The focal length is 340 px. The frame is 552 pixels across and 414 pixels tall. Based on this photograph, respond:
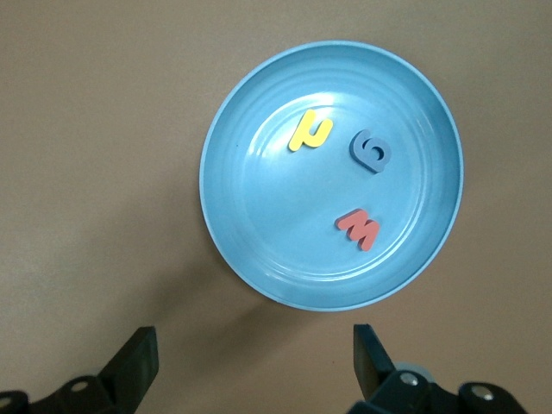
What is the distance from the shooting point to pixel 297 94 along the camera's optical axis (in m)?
0.247

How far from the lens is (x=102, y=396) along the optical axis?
98mm

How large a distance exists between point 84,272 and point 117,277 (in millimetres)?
25

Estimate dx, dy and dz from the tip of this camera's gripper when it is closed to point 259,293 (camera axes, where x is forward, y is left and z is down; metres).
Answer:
(0.110, 0.004, 0.010)

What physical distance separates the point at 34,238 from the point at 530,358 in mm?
446

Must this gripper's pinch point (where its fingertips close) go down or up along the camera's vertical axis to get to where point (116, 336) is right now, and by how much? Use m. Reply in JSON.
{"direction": "down", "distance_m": 0.043}

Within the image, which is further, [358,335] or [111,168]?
[111,168]

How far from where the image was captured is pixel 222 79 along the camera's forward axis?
24.6cm

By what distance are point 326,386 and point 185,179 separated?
0.217 meters

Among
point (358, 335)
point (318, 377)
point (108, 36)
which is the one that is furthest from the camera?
point (318, 377)

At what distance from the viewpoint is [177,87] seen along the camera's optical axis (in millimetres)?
243

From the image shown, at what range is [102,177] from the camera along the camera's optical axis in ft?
0.807

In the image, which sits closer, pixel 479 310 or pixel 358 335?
pixel 358 335

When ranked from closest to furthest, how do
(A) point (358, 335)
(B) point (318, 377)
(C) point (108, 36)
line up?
1. (A) point (358, 335)
2. (C) point (108, 36)
3. (B) point (318, 377)

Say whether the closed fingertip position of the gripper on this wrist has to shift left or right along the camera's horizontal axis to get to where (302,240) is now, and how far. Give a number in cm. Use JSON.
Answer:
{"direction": "right", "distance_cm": 3.0}

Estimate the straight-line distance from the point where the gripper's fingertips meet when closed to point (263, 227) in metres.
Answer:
0.106

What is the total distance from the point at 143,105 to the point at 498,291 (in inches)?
13.33

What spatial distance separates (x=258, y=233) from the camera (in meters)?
0.260

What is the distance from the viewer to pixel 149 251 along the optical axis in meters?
0.258

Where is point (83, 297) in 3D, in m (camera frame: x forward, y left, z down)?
(0.258, 0.151, 0.069)

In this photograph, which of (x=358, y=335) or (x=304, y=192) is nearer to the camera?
(x=358, y=335)

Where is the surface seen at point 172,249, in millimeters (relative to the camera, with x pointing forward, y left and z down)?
(260, 82, 32)

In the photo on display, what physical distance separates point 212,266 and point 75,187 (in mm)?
117

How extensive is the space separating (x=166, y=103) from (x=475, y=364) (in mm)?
354

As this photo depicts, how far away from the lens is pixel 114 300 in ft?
0.855

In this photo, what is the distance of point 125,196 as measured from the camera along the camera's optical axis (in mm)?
250

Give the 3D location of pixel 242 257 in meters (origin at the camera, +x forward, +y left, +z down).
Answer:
(0.249, 0.026, 0.037)
